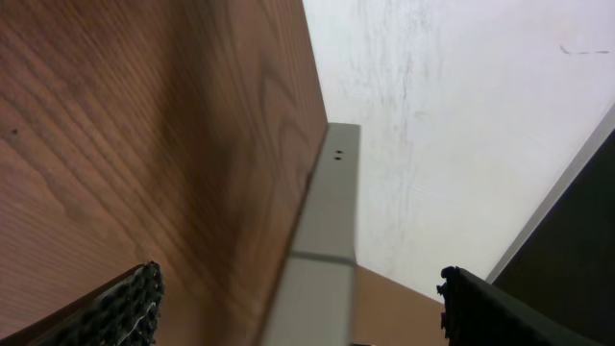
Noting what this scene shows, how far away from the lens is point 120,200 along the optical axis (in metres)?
0.275

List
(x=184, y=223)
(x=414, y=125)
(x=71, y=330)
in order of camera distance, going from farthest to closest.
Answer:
(x=414, y=125), (x=184, y=223), (x=71, y=330)

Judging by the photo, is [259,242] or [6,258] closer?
[6,258]

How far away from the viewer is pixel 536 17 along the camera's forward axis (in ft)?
0.953

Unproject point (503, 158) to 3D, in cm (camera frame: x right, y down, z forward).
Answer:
(27.2, -2.2, 43.7)

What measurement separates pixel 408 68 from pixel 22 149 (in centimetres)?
39.4

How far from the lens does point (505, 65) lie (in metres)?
0.339

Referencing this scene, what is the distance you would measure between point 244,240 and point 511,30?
16.37 inches

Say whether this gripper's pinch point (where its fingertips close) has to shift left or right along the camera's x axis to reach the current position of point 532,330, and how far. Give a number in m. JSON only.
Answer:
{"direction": "right", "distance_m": 0.044}

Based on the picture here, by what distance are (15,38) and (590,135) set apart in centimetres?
52.6

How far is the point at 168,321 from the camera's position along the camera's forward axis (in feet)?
1.241

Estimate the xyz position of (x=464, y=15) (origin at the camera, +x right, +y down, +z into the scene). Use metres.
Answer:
(0.160, -0.163, 0.320)

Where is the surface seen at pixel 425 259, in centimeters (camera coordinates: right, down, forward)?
(30.2, 22.6, 81.5)

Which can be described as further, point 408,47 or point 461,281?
point 408,47

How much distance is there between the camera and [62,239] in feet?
0.799

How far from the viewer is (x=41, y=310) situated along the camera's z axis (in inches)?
9.77

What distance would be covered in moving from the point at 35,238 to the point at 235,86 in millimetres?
226

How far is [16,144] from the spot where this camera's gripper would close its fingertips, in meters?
0.224

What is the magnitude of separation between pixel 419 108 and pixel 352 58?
119mm

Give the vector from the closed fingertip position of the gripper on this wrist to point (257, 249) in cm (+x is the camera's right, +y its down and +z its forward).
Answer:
(-8.4, 8.8, 40.8)

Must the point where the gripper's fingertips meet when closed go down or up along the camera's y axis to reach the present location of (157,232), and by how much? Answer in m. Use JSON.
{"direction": "down", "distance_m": 0.027}

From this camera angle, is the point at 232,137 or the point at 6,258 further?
the point at 232,137

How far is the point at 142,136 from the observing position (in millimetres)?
274

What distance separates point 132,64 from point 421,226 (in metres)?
0.629

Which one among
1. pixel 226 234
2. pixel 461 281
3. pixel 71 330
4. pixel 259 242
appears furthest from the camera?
pixel 259 242

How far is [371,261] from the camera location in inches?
40.49

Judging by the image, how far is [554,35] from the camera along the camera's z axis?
29.4 cm
